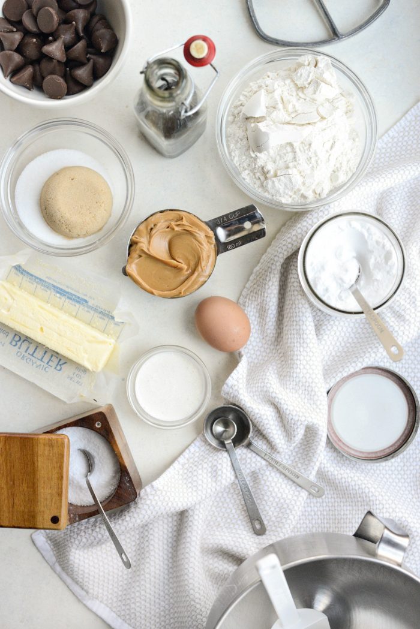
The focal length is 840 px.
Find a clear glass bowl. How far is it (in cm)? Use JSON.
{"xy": [344, 83], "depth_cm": 78.3}
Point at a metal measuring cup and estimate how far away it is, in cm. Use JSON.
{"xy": [225, 229], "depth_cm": 75.3}
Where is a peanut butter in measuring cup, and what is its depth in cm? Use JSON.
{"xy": [186, 248], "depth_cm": 73.9}
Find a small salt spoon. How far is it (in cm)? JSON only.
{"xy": [102, 512], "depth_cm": 76.1}
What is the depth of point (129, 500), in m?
0.775
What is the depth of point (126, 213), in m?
0.765
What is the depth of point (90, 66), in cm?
72.1
